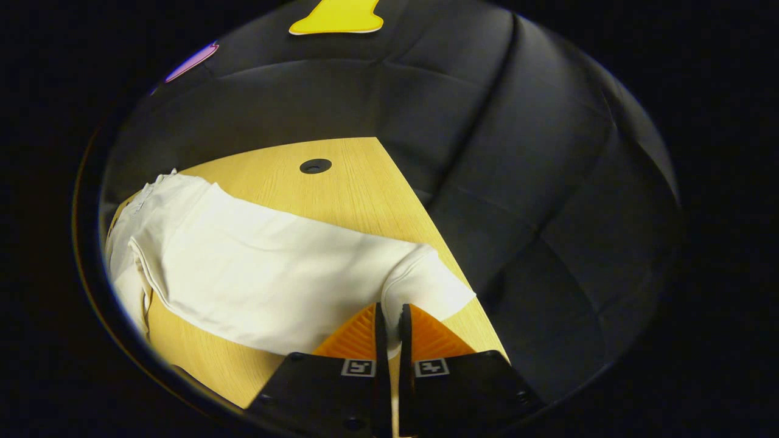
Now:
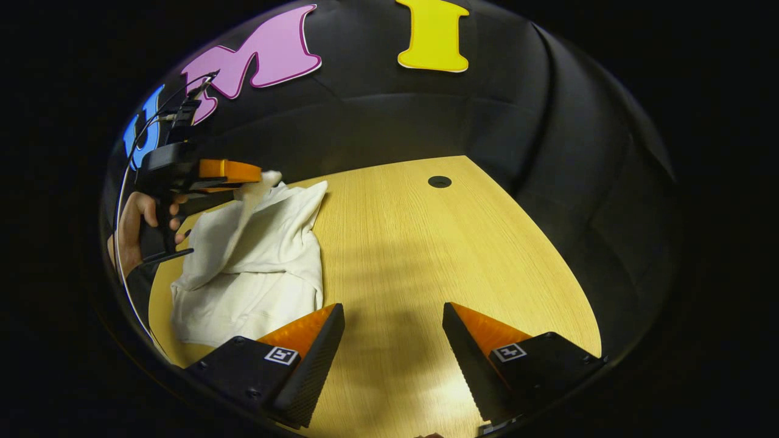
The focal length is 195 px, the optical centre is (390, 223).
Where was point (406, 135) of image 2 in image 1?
[293, 111]
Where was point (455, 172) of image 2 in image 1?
[345, 155]
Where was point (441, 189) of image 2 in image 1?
[310, 175]
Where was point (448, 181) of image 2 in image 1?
[326, 165]
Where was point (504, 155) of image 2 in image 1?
[427, 138]
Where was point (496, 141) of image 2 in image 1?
[417, 120]
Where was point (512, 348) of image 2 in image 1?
on the gripper
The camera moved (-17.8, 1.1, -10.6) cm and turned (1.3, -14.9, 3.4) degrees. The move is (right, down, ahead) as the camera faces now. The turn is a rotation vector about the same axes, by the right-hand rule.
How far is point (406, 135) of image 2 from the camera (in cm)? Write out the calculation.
Match in image 1: (293, 111)
Lens distortion: too large to triangulate
Depth by eye ≈ 46.6 cm
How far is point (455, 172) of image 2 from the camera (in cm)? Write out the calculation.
Match in image 1: (345, 155)
Lens distortion: too large to triangulate
Depth by eye ≈ 48.7 cm
